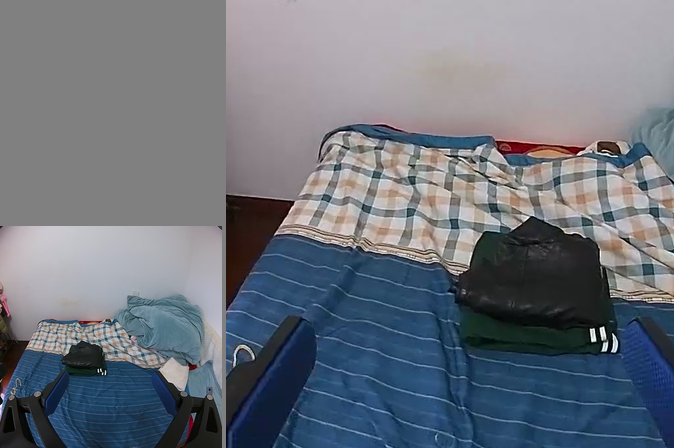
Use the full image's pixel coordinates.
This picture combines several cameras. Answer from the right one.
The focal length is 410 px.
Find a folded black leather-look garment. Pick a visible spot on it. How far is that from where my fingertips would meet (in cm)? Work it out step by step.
Where the fingertips would meet: at (463, 316), depth ≈ 13.1 cm
Folded black leather-look garment: at (540, 277), depth ≈ 90.3 cm
Ahead = object depth - fingertip depth = 90.3 - 13.1 = 77.2 cm
Right of the fingertips ≈ 17.1 cm
Down from the fingertips ≈ 11.7 cm
Straight-line distance = √(ahead² + right² + down²) = √(77.2² + 17.1² + 11.7²) = 79.9 cm
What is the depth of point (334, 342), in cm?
94.3
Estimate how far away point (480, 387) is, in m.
0.820
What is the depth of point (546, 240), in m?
1.000
